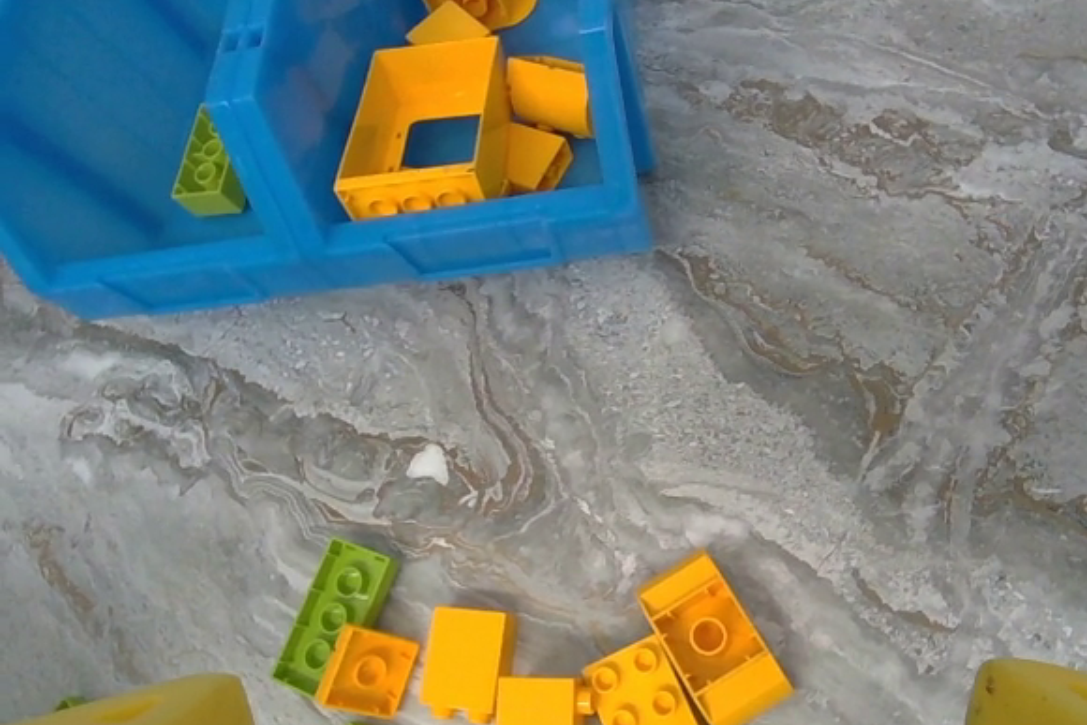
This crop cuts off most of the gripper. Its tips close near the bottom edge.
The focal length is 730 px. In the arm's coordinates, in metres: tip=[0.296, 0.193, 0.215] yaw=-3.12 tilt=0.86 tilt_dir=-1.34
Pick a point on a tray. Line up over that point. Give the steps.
Tray: pixel (430, 246)
Where the gripper would land: (734, 715)
Error right in the picture ~ -0.113 m
Error up in the picture ~ 0.193 m
Picture right, in the arm's axes = (cos(yaw), sin(yaw)) = (cos(-3.12), sin(-3.12)) = (-1.000, -0.022)
Picture up, in the arm's axes = (-sin(yaw), cos(yaw)) = (0.022, -1.000)
Move = error right * picture right + error up * picture up = -0.113 * (-1.000, -0.022) + 0.193 * (0.022, -1.000) = (0.117, -0.191) m
New position = tip + move = (0.296, 0.193) + (0.117, -0.191) = (0.413, 0.002) m
Distance to move = sqrt(0.117**2 + (-0.191)**2) = 0.224 m
Lined up to begin with (within 0.02 m)? 0.224 >= 0.02, so no
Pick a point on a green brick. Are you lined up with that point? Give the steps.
Green brick: pixel (334, 611)
Where the gripper would land: (734, 715)
Error right in the picture ~ -0.168 m
Error up in the picture ~ 0.046 m
Picture right, in the arm's axes = (cos(yaw), sin(yaw)) = (cos(-3.12), sin(-3.12)) = (-1.000, -0.022)
Picture up, in the arm's axes = (-sin(yaw), cos(yaw)) = (0.022, -1.000)
Move = error right * picture right + error up * picture up = -0.168 * (-1.000, -0.022) + 0.046 * (0.022, -1.000) = (0.169, -0.042) m
New position = tip + move = (0.296, 0.193) + (0.169, -0.042) = (0.465, 0.151) m
Distance to move = sqrt(0.169**2 + (-0.042)**2) = 0.174 m
Lined up (within 0.02 m)? 0.174 >= 0.02, so no
